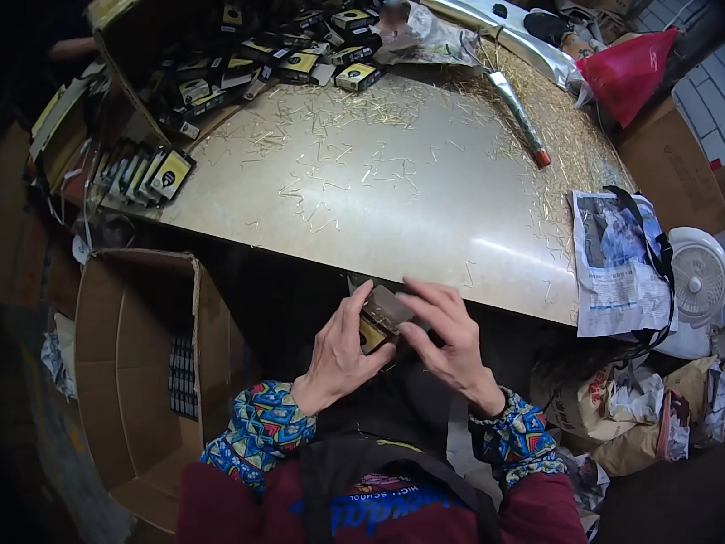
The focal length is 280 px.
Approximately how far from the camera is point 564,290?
378mm

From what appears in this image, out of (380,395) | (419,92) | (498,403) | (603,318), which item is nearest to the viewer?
(498,403)

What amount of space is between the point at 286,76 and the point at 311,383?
500mm

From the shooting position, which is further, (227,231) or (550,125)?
(550,125)

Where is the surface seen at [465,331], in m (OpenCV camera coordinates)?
(0.103, 0.060, 0.264)

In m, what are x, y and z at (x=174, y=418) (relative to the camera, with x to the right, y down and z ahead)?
(-0.642, 0.472, 0.677)

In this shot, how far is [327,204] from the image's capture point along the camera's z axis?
0.372 metres

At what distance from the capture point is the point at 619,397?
1.837ft

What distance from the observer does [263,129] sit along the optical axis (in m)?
0.389

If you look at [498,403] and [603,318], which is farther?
[603,318]

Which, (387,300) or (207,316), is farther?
(207,316)

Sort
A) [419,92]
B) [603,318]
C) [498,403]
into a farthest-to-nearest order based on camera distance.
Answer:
1. [419,92]
2. [603,318]
3. [498,403]

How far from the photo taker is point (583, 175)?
0.429 meters

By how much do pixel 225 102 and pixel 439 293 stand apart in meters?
0.455

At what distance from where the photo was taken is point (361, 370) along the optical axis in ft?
1.027

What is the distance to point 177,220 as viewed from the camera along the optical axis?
0.353 metres

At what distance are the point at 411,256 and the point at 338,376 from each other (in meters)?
0.181

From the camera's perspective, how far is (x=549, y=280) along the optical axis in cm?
37.7

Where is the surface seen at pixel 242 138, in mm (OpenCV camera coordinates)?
(-198, -213, 384)

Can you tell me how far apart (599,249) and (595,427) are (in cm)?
64.2

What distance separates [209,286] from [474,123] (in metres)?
0.546

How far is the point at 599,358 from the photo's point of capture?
23.35 inches

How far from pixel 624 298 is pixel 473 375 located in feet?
1.126
